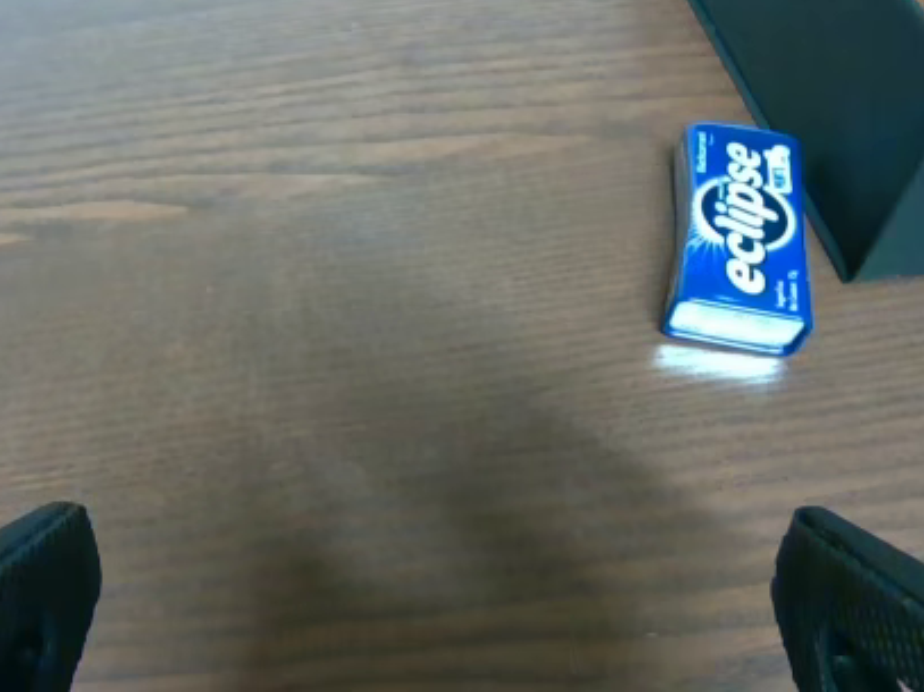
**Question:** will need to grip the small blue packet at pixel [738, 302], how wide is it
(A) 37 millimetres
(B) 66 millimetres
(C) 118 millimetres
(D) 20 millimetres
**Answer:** A

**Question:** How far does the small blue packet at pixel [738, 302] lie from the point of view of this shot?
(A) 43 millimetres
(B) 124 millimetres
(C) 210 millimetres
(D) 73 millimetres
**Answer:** C

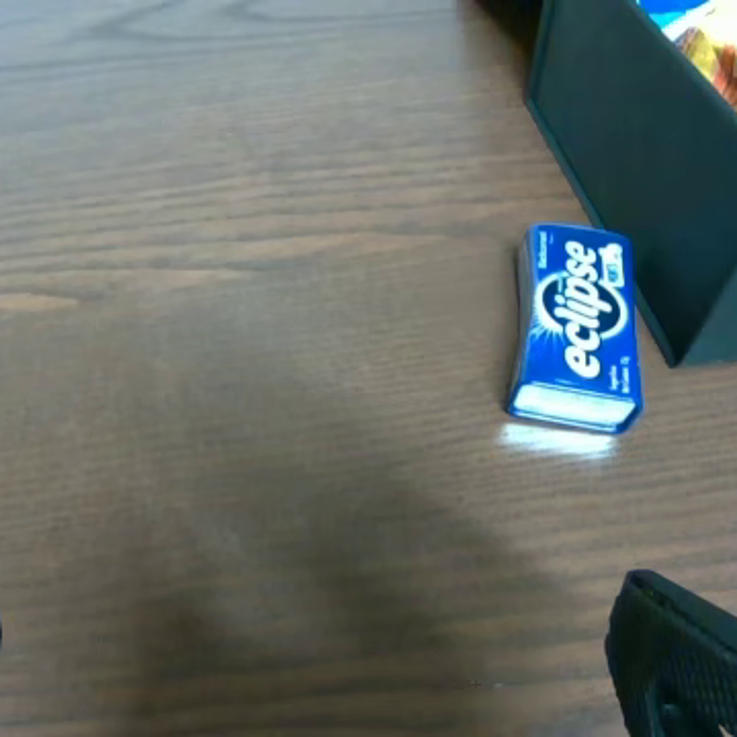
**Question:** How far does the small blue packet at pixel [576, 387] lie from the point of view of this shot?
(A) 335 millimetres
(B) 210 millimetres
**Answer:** B

